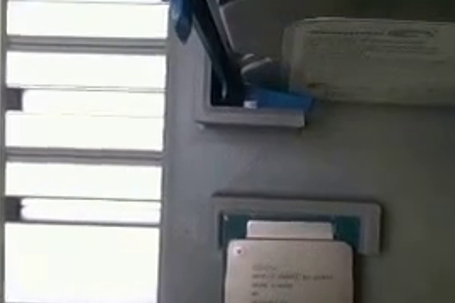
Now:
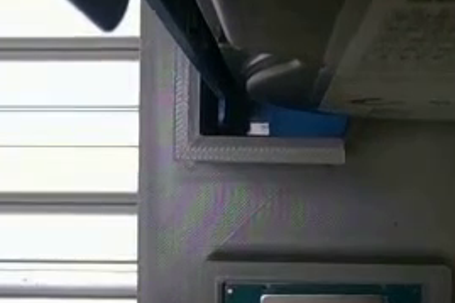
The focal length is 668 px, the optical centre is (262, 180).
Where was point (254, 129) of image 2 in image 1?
[247, 105]
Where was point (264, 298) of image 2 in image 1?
[250, 224]
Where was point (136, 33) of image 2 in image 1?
[163, 35]
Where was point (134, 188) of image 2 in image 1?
[160, 147]
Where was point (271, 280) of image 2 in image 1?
[255, 211]
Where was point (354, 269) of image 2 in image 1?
[313, 204]
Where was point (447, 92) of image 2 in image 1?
[362, 79]
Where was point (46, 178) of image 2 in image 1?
[95, 138]
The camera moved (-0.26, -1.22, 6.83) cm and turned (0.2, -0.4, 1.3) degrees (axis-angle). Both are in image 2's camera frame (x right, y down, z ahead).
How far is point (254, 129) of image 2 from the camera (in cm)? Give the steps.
Same point in image 1: (247, 105)
Lens distortion: small
With the camera's turn undone = (247, 105) rotated by (-0.2, 0.4, -1.3) degrees = (250, 108)
Parallax in y = 108 − 129 = -21 px
Pixels from centre = 108 − 180 = -72 px
Depth = (focal length × move down − pixels from centre × move ahead) ÷ parallax = (668 × (-1.22) − (-72) × 6.83) ÷ (-21) = (-814.96 − (-491.76)) ÷ (-21) = -323.2 ÷ (-21) = 15.4 cm
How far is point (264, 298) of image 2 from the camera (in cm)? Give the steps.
Same point in image 1: (250, 224)
Lens distortion: small
With the camera's turn undone = (250, 224) rotated by (-0.2, 0.4, -1.3) degrees = (256, 227)
Parallax in y = 227 − 298 = -71 px
Pixels from centre = 227 − 180 = 47 px
Depth = (focal length × move down − pixels from centre × move ahead) ÷ parallax = (668 × (-1.22) − 47 × 6.83) ÷ (-71) = (-814.96 − 321.01) ÷ (-71) = -1135.97 ÷ (-71) = 16.0 cm
